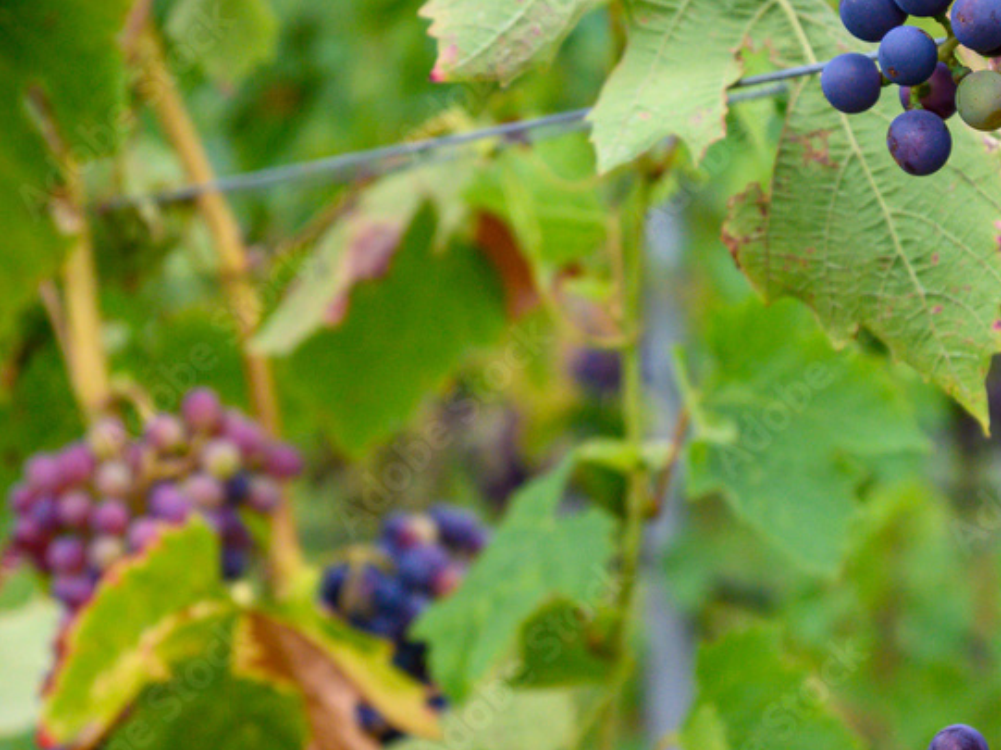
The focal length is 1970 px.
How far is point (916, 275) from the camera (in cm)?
49.9
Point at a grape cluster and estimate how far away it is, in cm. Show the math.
Position in the image: (145, 491)
Endpoints: (12, 536), (289, 447)
Span in pixels = √((289 - 12)² + (536 - 447)²) = 291 px
Actual span ≈ 11.2 cm
Depth = focal length × actual span / span in pixels = 1970 × 11.2 / 291 = 75.8 cm
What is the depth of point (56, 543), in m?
0.752
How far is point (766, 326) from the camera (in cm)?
76.4
